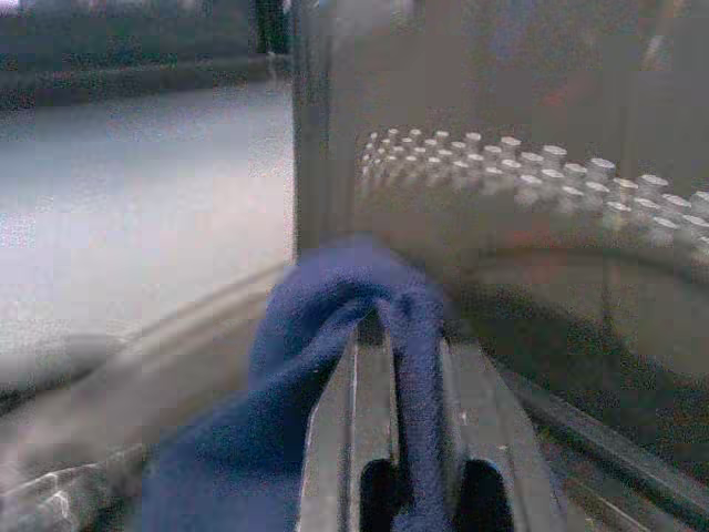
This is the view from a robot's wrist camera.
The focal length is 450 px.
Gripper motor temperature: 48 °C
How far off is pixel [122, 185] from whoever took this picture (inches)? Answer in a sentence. From where the picture was taken, pixel [122, 185] is about 18.5 inches away.
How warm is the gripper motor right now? The gripper motor is at 48 °C.
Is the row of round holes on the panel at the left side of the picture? No, they're on the right.
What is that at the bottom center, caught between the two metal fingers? It's a piece of blue fabric.
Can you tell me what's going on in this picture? A gripper is pinching a piece of cloth in front of a shiny metal surface with rows of round perforations, and the view is rather blurry.
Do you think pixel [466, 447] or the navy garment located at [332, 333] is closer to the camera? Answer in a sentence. In the depth comparison of pixel [466, 447] and the navy garment located at [332, 333], the closer one is pixel [466, 447].
